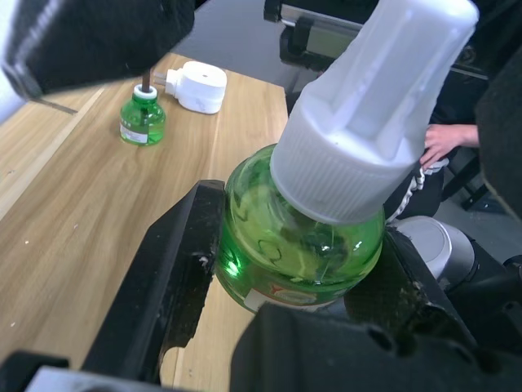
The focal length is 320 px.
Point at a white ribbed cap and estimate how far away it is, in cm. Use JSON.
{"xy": [366, 123], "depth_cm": 5.9}
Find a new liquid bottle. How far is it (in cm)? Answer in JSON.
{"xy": [303, 244], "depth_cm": 7.0}
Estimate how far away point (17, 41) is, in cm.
6.2
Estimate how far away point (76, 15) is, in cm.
6.8
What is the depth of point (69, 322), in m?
0.218
